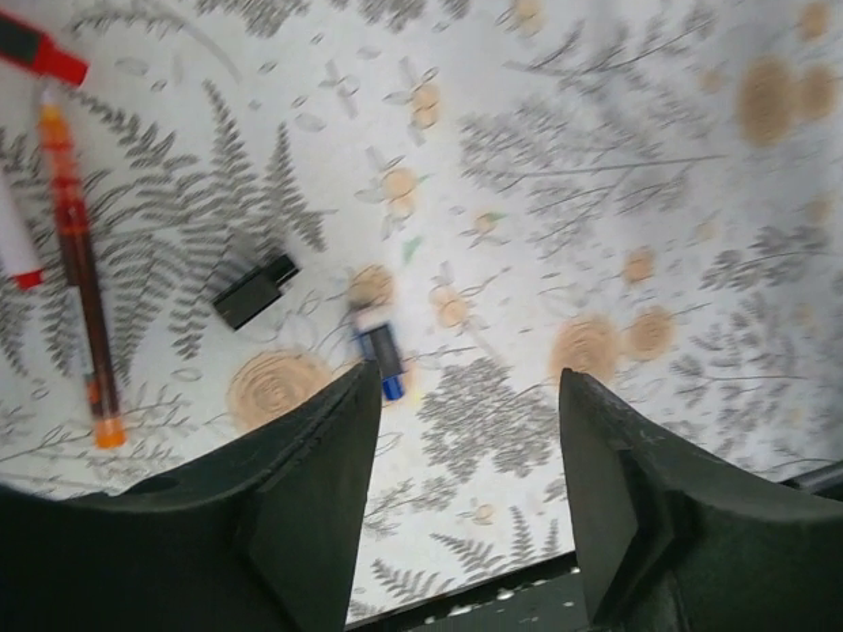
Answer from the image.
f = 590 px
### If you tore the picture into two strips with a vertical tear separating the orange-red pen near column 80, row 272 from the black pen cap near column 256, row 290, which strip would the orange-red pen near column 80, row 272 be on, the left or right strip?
Left.

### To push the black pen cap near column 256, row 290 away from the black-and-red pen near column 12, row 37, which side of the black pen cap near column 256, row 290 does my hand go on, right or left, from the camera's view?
Left.

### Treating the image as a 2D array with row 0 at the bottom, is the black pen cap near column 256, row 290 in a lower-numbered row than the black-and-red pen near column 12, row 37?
Yes.

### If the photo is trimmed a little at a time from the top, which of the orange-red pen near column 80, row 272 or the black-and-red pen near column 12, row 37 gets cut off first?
The black-and-red pen.

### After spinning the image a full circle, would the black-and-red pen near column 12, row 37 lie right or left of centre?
Left.

